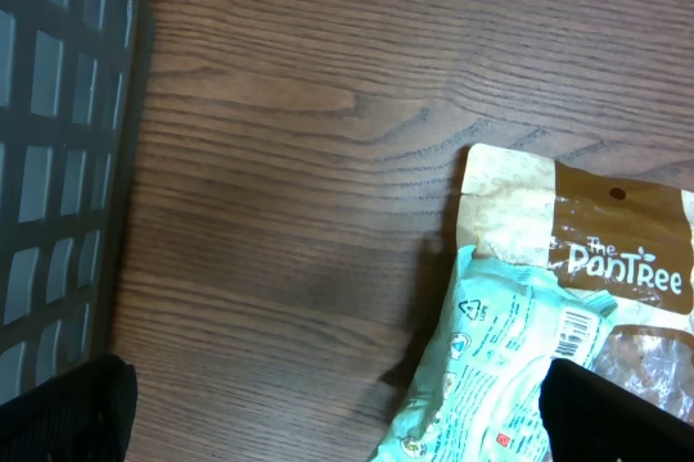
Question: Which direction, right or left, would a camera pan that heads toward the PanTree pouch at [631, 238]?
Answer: right

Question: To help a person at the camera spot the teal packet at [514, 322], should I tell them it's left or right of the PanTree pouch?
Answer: left

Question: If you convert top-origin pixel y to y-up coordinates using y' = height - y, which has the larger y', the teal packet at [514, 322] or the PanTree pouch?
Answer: the PanTree pouch

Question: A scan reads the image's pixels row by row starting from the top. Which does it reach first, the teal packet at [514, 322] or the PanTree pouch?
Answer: the PanTree pouch

